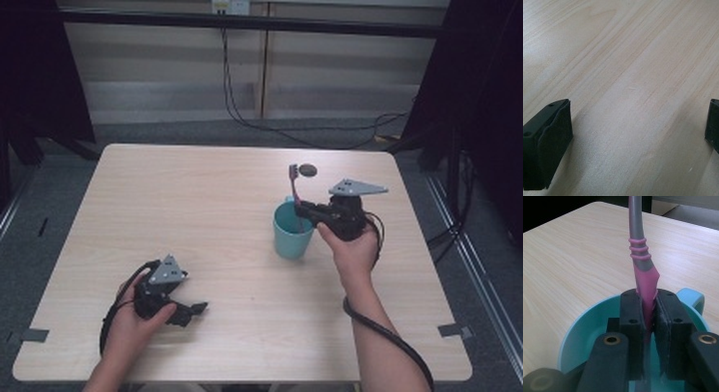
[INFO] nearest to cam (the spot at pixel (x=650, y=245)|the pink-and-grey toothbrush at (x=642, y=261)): pink-and-grey toothbrush at (x=642, y=261)
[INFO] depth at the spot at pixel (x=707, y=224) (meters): 1.817
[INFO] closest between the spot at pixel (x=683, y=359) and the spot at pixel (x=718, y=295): spot at pixel (x=683, y=359)
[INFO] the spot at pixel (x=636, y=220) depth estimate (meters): 0.092
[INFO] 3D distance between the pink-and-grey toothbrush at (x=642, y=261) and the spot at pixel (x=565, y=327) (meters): 0.204
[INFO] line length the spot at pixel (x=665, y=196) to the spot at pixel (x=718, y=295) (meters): 1.581
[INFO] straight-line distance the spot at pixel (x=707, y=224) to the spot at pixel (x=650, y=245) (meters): 1.679
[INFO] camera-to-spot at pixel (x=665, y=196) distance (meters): 1.632
